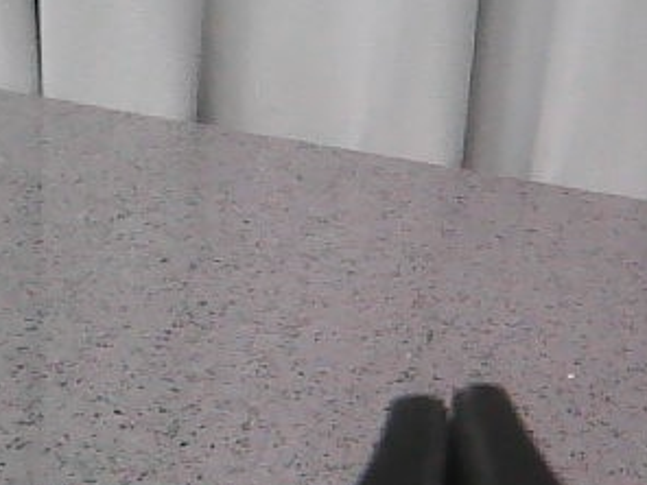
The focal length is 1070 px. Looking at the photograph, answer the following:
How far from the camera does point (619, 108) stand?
24.50 inches

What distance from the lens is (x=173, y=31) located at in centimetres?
65.4

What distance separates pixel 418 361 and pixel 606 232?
182 millimetres

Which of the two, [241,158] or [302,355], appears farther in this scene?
[241,158]

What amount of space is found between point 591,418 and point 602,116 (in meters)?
0.239

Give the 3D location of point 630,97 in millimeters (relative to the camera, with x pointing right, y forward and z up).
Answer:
(182, 618, 86)

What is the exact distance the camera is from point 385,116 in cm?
65.0

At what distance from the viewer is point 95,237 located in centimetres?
54.3

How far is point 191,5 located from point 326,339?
264mm

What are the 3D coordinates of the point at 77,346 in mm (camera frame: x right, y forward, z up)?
(-100, 463, -42)

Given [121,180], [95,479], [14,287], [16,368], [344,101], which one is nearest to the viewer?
[95,479]

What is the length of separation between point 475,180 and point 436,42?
87 millimetres

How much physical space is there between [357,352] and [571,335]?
0.346ft

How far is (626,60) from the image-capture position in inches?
23.91

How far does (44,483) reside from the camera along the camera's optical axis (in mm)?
392

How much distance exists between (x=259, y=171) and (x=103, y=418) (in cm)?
23.0

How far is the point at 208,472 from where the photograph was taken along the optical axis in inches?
15.85

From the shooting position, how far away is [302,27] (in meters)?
0.659

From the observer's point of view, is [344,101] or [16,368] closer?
[16,368]

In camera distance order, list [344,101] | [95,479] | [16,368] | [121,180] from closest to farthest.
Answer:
[95,479] → [16,368] → [121,180] → [344,101]

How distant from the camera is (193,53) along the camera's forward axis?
2.187 ft

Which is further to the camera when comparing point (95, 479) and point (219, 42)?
point (219, 42)

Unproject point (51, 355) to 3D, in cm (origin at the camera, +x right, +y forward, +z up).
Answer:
(-10.9, 45.7, -4.5)
